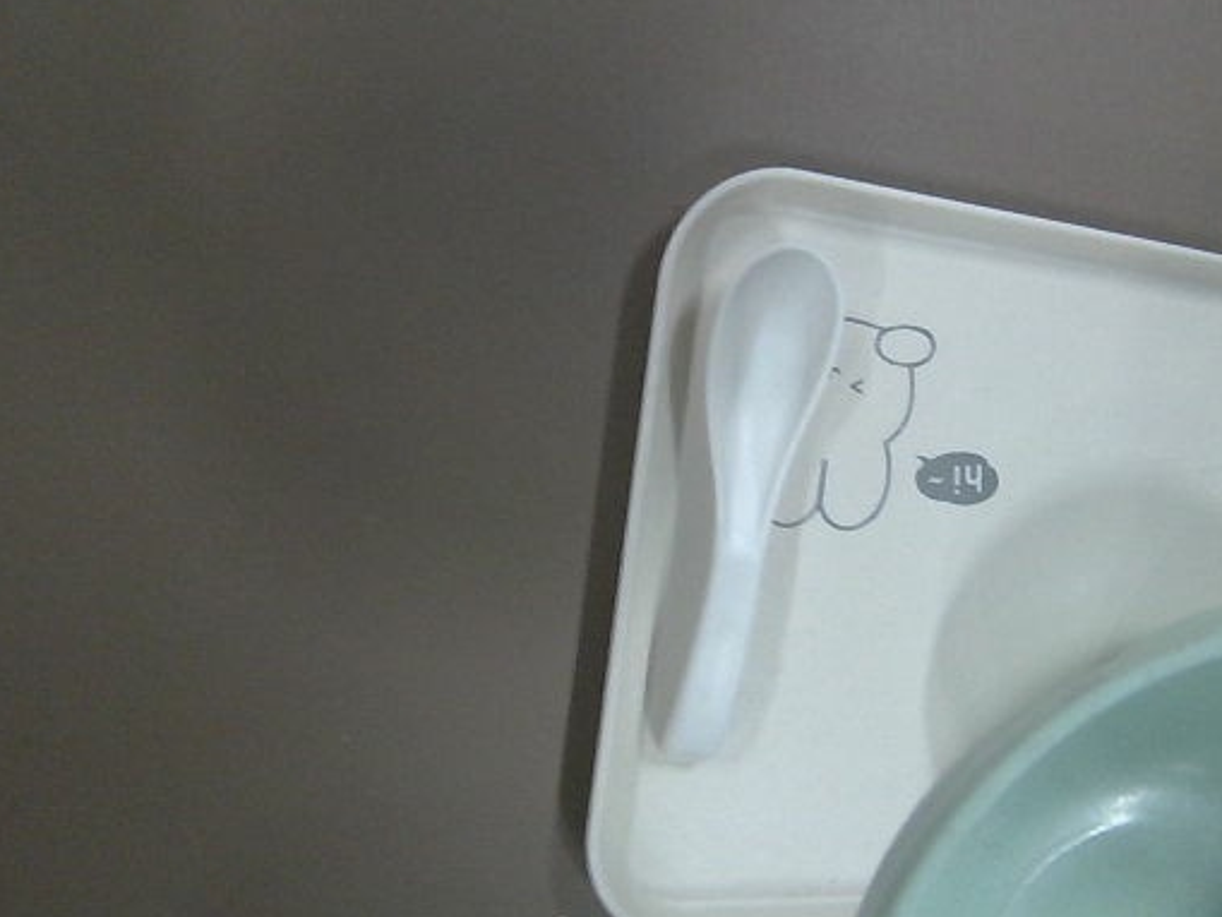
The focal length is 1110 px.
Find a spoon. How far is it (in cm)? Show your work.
Location: (774, 342)
Opposite edges: (660, 736), (798, 251)
Size in the image = sqrt((798 - 660)^2 + (736 - 251)^2) = 504 px
Actual size: about 13.9 cm
Distance = focal length * actual size / size in the image = 1110 * 13.9 / 504 = 30.6 cm
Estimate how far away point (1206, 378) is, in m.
0.369
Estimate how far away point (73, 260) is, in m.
0.263
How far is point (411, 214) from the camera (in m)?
0.286
